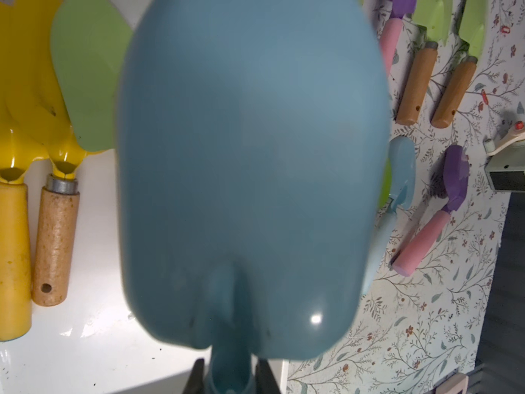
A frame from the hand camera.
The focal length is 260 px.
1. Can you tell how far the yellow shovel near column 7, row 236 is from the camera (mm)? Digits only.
155
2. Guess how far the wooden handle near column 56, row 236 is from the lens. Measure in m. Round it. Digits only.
0.17
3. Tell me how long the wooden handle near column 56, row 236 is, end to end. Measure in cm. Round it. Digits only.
7
